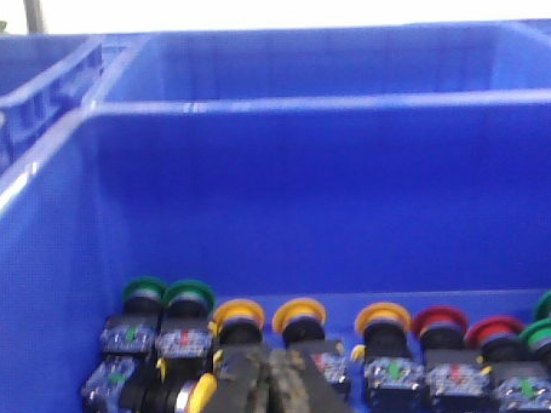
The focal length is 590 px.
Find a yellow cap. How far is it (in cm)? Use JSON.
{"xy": [299, 307], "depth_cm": 42.1}
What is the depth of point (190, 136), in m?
0.418
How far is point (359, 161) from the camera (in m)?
0.429
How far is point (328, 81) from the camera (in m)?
0.704
